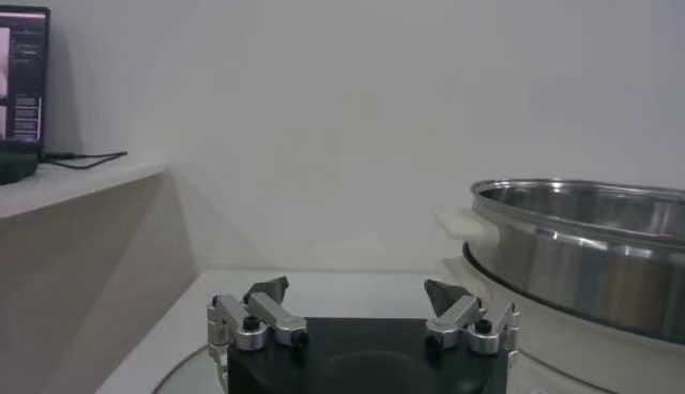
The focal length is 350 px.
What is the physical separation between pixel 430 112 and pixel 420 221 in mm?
200

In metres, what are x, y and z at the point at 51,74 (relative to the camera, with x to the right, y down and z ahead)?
(-0.526, -0.223, 0.627)

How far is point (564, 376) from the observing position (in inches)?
11.47

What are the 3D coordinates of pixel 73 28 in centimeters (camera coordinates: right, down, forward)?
(-47.6, -29.8, 61.2)

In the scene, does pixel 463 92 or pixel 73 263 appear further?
pixel 73 263

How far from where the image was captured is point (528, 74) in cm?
61.5

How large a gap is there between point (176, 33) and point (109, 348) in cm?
63.7

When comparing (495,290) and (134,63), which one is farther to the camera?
(134,63)

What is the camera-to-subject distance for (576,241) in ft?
0.895

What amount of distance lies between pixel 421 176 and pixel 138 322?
63.7cm

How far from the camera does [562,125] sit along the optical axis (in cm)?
62.9

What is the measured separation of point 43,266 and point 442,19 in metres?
0.883

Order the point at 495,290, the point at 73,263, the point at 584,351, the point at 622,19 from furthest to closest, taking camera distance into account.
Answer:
the point at 73,263, the point at 622,19, the point at 495,290, the point at 584,351

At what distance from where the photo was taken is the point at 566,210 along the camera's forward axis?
0.484m

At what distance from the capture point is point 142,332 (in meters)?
0.715

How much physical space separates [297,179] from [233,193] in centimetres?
12.3

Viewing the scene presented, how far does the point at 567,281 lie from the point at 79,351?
2.909ft

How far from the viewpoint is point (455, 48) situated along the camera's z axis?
610mm

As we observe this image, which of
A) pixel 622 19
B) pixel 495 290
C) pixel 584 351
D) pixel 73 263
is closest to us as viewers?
pixel 584 351

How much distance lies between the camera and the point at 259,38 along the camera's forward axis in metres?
0.612

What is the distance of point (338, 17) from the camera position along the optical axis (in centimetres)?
60.4

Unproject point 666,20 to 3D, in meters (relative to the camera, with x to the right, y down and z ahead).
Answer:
(0.540, -0.297, 0.587)

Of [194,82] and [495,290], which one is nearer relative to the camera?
[495,290]
